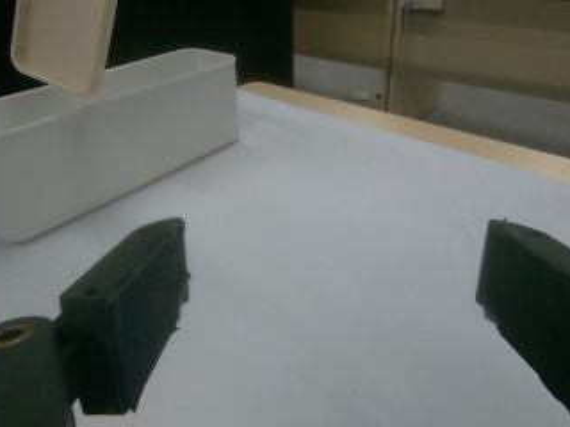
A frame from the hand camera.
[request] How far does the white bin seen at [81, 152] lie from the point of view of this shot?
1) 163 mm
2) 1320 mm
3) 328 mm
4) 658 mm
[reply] 3
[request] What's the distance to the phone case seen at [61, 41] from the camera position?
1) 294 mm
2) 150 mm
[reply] 1
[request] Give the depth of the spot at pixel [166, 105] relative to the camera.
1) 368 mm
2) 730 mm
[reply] 1
